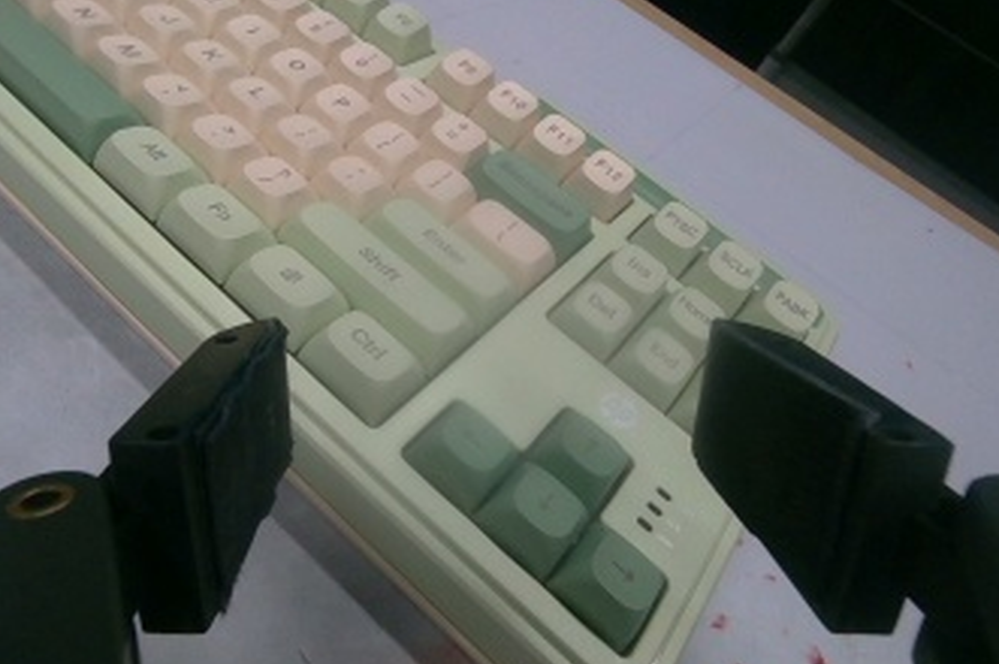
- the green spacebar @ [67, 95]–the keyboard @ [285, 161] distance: 5 centimetres
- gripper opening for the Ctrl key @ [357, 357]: 2 centimetres
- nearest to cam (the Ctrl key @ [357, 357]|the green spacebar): The Ctrl key
